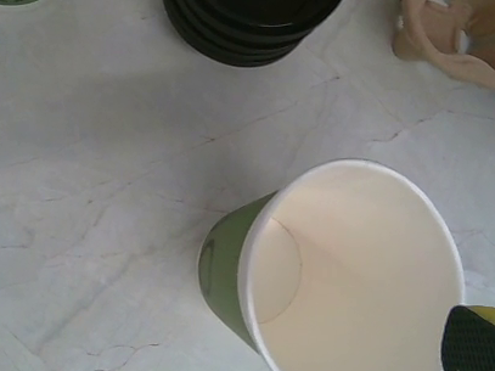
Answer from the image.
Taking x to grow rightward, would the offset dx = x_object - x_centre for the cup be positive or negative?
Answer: positive
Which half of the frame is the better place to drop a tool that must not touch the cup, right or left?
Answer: left
